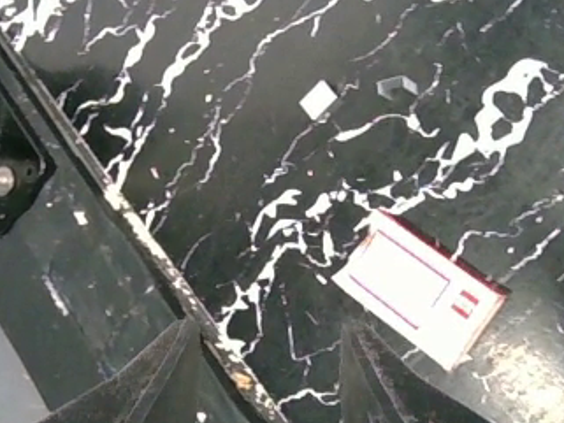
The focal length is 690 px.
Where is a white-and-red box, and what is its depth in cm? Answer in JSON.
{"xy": [440, 304], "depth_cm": 29.5}
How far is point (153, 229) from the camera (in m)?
0.398
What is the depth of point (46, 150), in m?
0.452
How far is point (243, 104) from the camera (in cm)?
36.8
